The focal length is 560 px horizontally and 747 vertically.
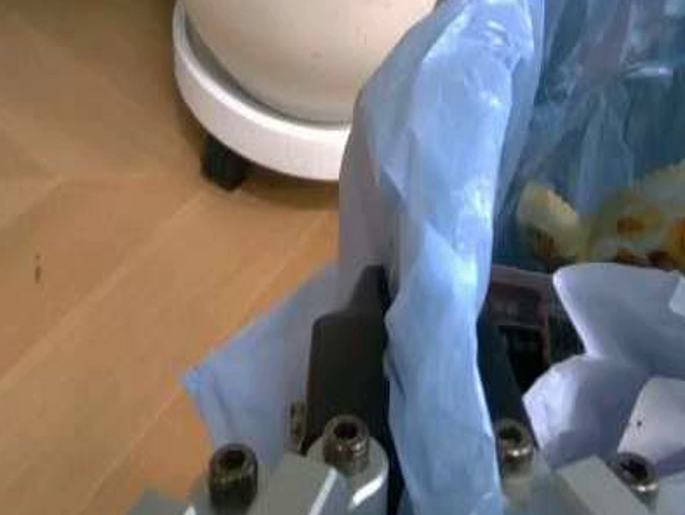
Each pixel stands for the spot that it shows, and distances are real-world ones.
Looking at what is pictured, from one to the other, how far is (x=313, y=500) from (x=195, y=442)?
0.50m

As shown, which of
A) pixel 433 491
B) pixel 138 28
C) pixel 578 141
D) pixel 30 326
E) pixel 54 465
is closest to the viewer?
pixel 433 491

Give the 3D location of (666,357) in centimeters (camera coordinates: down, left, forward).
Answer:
(2.1, -9.3, 15.8)

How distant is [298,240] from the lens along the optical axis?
27.78 inches

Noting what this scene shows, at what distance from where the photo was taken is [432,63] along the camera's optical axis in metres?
0.11

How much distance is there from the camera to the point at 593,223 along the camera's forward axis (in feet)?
0.66

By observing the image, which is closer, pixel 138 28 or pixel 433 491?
pixel 433 491

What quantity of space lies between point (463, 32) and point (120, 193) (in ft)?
2.20

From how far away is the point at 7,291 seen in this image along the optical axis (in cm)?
61.4

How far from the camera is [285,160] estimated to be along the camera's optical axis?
66.2 cm

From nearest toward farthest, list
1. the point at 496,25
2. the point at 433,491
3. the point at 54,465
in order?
the point at 433,491, the point at 496,25, the point at 54,465

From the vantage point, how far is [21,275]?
626 millimetres

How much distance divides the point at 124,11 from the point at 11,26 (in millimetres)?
165

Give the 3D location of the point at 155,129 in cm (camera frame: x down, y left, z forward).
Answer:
(-13.1, 25.6, 78.6)

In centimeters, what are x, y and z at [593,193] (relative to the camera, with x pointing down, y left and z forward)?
(-1.7, -9.0, 20.2)

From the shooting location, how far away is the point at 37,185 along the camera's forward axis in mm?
702

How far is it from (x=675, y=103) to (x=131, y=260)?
0.59 meters

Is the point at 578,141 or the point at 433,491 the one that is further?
the point at 578,141

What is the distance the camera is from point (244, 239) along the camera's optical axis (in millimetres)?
697

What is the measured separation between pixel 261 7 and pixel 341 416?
1.723 ft

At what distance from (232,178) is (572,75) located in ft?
1.94

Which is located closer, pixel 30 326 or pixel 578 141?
pixel 578 141

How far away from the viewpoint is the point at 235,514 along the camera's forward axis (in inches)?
3.54
